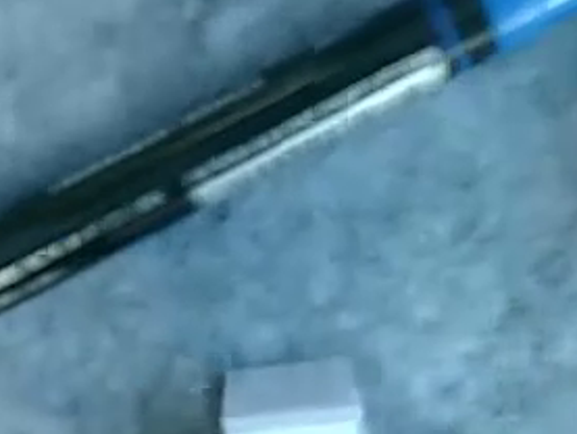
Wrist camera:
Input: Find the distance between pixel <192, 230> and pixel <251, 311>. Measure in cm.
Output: 1.2
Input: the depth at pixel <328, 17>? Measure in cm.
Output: 10.2
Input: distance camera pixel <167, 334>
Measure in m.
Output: 0.111
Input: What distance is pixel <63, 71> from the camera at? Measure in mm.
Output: 104
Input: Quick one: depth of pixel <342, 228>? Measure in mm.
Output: 108
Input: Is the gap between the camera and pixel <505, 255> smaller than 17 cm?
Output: yes
